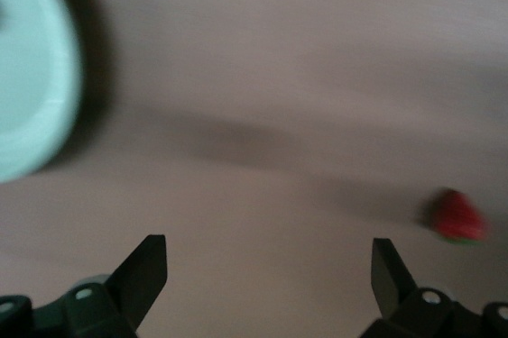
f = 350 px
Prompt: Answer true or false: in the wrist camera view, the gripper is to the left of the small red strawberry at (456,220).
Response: true

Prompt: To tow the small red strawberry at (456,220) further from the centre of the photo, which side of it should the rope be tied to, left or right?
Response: right

